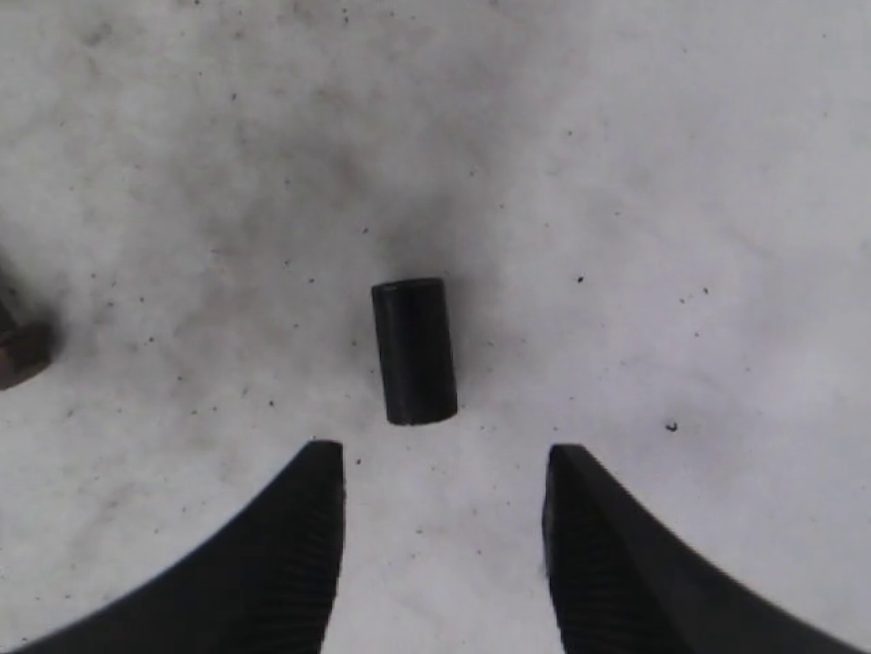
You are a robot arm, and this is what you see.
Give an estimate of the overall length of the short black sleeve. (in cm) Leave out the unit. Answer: 3
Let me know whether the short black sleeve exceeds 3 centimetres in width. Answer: no
